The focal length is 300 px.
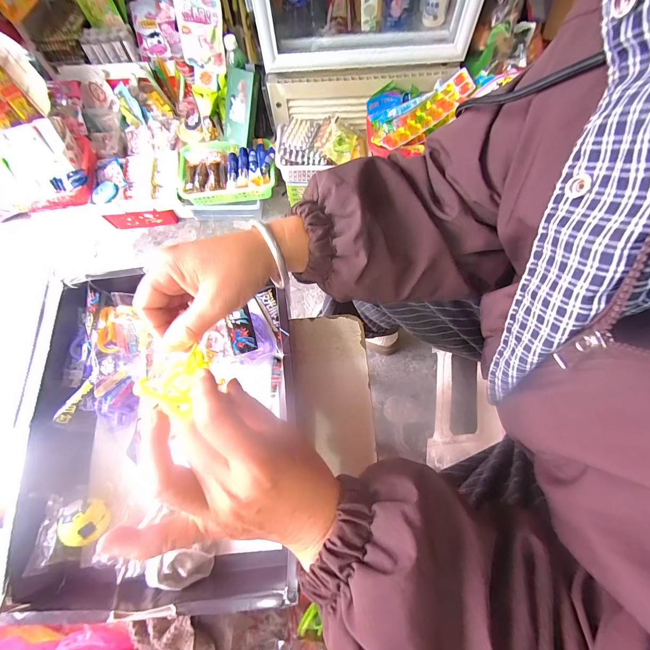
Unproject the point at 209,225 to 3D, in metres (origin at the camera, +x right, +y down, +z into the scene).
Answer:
(-0.351, -0.303, 0.920)

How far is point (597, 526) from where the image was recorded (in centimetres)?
16.2

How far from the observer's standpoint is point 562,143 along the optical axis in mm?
167

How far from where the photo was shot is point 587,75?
154 mm

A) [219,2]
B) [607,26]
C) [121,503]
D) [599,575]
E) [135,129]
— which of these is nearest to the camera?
[607,26]

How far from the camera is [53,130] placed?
0.769m

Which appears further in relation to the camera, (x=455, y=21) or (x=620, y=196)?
(x=455, y=21)

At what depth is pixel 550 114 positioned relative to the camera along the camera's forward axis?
6.72 inches

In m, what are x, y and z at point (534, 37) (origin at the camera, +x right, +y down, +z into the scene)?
(0.566, -0.778, 0.820)

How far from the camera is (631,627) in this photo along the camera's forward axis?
0.153 metres

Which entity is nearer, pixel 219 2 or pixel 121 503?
pixel 121 503

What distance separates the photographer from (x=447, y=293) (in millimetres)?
303

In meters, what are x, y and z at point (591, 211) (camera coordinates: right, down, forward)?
(0.127, -0.054, 0.144)

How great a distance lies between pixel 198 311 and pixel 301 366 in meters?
0.177

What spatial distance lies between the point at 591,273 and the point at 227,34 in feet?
3.290

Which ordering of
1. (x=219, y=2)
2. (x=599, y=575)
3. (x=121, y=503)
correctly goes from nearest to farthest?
(x=599, y=575)
(x=121, y=503)
(x=219, y=2)

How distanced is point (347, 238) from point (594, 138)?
15.4cm

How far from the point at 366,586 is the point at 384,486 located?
5.8 centimetres

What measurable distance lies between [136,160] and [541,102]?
3.488ft

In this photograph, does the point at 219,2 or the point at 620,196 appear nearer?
the point at 620,196

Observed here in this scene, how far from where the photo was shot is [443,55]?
2.552 ft

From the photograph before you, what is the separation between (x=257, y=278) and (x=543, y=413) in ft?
0.729

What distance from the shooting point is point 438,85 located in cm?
79.3
